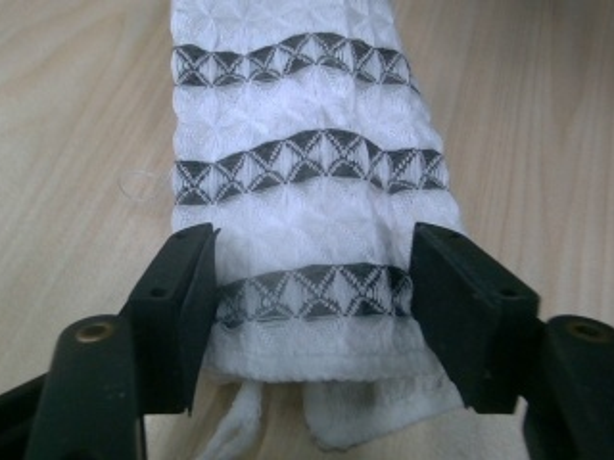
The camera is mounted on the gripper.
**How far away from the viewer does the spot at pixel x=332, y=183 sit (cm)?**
9.4 cm

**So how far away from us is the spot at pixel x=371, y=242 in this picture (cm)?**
9.0 cm

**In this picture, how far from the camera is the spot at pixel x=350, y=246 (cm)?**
8.8 cm

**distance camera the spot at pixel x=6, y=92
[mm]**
134 mm

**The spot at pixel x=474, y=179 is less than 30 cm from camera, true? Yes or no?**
yes

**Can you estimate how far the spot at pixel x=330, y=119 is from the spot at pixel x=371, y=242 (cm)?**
3.1 cm

